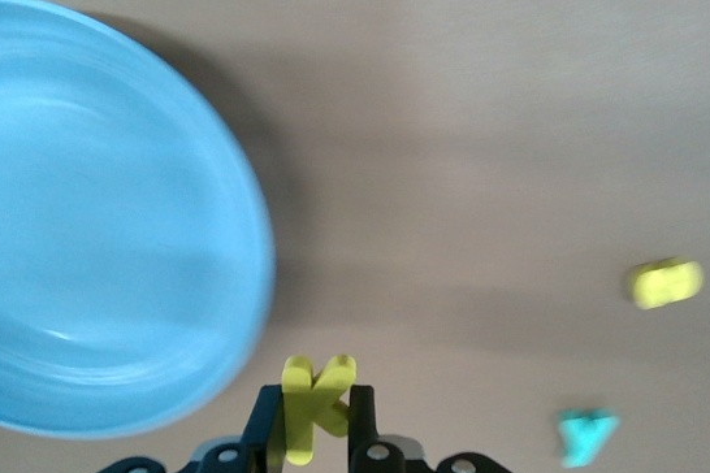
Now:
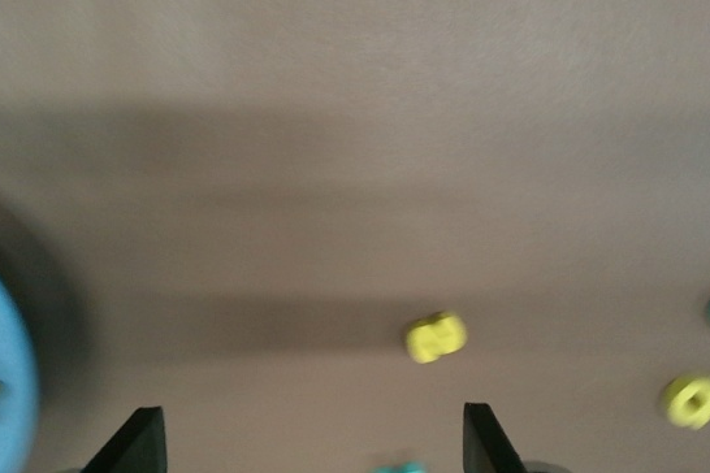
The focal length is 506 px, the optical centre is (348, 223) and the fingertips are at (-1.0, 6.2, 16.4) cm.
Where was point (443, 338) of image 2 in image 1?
[674, 285]
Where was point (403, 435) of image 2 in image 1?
[605, 380]
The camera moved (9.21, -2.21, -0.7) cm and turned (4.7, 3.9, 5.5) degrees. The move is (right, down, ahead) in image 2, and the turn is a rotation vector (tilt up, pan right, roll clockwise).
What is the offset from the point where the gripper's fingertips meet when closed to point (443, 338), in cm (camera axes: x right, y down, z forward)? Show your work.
Same point in image 1: (674, 285)
Lens distortion: small
Without the rotation = (674, 285) rotated by (-4.7, -3.9, -5.5) degrees = (637, 295)
Disparity in x = 637 − 443 = 194 px
Pixels from centre = 637 − 348 = 289 px
Depth = (focal length × move right − pixels from centre × move ahead) ÷ disparity = (506 × 9.21 − 289 × (-0.7)) ÷ 194 = (4660.26 − (-202.3)) ÷ 194 = 4862.56 ÷ 194 = 25.1 cm
Right of the camera = (x − centre x) × depth ÷ focal length = (443 − 348) × 25.1 ÷ 506 = 4.7 cm
Down from the camera = (y − centre y) × depth ÷ focal length = (338 − 223) × 25.1 ÷ 506 = 5.7 cm
Offset = (right, down, depth) − fingertips = (4.7, 5.7, 25.1) − (-1.0, 6.2, 16.4) = (5.7, -0.5, 8.7) cm
Would the fingertips close on that exact spot? no
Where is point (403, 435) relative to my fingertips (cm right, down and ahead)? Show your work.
Same point in image 1: (605, 380)
Lens distortion: small
Without the rotation = (605, 380) rotated by (-4.7, -3.9, -5.5) degrees = (585, 397)
Disparity in x = 585 − 403 = 182 px
Pixels from centre = 585 − 348 = 237 px
Depth = (focal length × move right − pixels from centre × move ahead) ÷ disparity = (506 × 9.21 − 237 × (-0.7)) ÷ 182 = (4660.26 − (-165.9)) ÷ 182 = 4826.16 ÷ 182 = 26.5 cm
Right of the camera = (x − centre x) × depth ÷ focal length = (403 − 348) × 26.5 ÷ 506 = 2.9 cm
Down from the camera = (y − centre y) × depth ÷ focal length = (435 − 223) × 26.5 ÷ 506 = 11.1 cm
Offset = (right, down, depth) − fingertips = (2.9, 11.1, 26.5) − (-1.0, 6.2, 16.4) = (3.9, 4.9, 10.1) cm
Would the fingertips close on that exact spot? no
